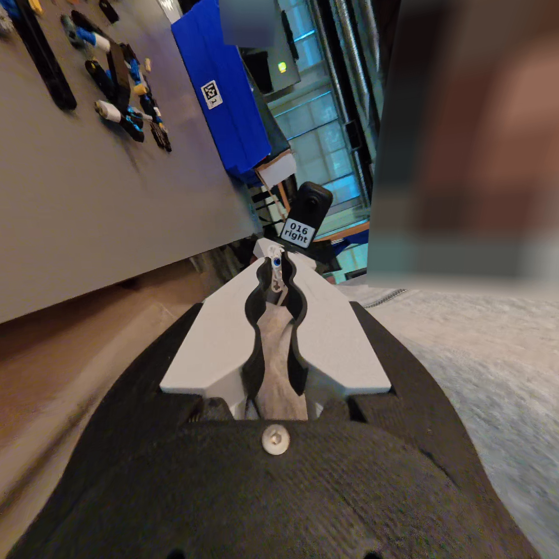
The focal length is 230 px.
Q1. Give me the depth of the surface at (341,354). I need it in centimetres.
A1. 7

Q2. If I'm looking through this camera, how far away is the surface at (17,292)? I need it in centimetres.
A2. 9

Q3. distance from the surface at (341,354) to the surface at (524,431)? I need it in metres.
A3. 0.10

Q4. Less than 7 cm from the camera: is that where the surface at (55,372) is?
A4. No

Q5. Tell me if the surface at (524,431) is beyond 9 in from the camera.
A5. No

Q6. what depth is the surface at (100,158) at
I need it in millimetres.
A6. 152

